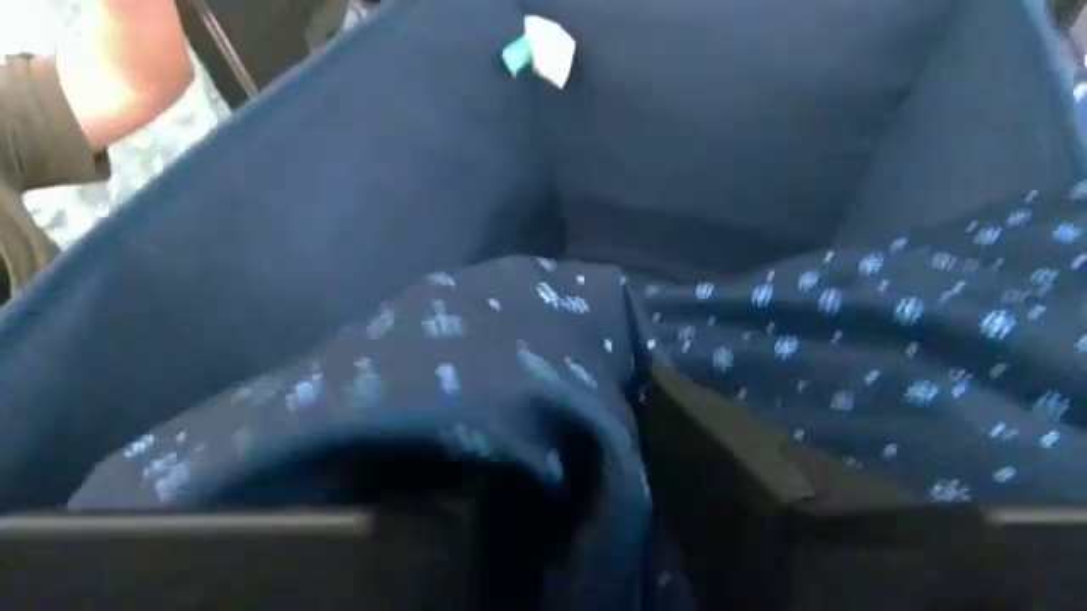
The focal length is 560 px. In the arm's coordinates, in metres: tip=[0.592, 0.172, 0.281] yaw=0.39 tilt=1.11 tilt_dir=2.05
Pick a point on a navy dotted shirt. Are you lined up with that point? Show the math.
Navy dotted shirt: at (561, 399)
Where the gripper would land if it went straight down: (595, 398)
Gap right in the image ≈ -0.003 m
Gap up in the image ≈ -0.017 m
Image right, in the arm's axes = (cos(yaw), sin(yaw)) = (cos(0.39), sin(0.39)) = (0.925, 0.380)
Image up, in the arm's axes = (-sin(yaw), cos(yaw)) = (-0.380, 0.925)
Move = gap right × image right + gap up × image up = -0.003 × (0.925, 0.380) + (-0.017) × (-0.380, 0.925) = (0.004, -0.017) m
Target = tip + move = (0.592, 0.172) + (0.004, -0.017) = (0.596, 0.155) m
Length of the move = √(0.004² + (-0.017)²) = 0.017 m
Lined up (within 0.02 m)? 0.017 < 0.02, so yes
